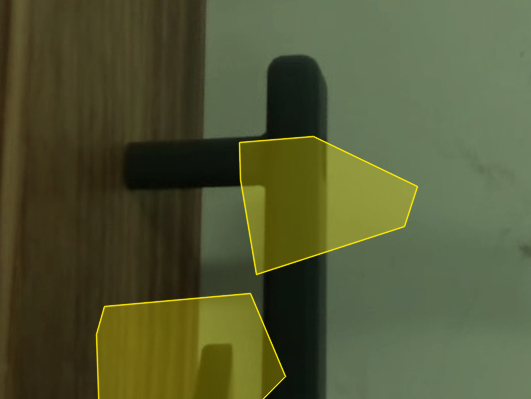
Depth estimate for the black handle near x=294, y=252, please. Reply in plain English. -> Its depth is about 20.4 centimetres.
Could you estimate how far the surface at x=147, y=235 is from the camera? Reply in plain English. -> Close to 23.8 centimetres.
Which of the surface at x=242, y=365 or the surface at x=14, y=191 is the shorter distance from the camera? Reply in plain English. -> That's the surface at x=14, y=191.
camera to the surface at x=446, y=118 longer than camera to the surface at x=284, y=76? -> yes
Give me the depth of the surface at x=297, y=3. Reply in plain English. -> It's about 29.6 centimetres away.
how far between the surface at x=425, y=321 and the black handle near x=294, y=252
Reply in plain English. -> It's about 7.9 centimetres.
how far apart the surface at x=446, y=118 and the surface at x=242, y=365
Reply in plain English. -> ~11.0 centimetres
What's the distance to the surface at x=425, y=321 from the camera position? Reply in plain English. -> The surface at x=425, y=321 sits about 26.3 centimetres away.
